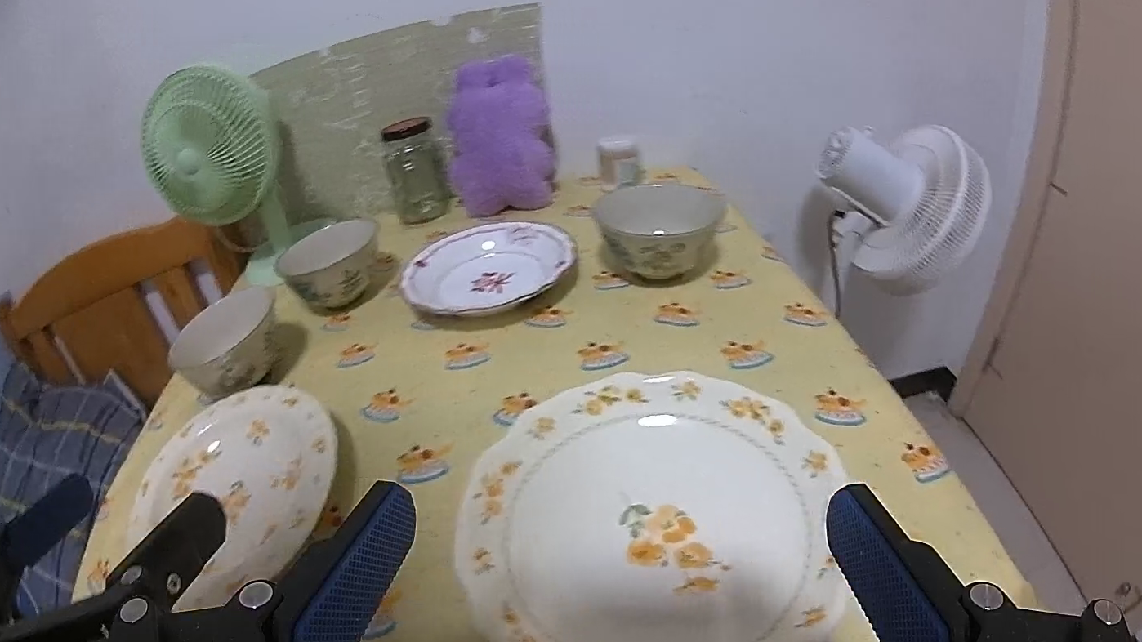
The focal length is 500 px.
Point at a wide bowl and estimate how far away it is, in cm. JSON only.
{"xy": [662, 247], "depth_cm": 42.8}
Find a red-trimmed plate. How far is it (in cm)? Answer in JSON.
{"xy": [489, 269], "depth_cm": 51.8}
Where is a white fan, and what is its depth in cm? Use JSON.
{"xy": [911, 195], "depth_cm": 63.9}
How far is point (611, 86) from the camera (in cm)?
68.0
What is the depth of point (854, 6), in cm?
63.8
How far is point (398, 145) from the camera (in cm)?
58.6
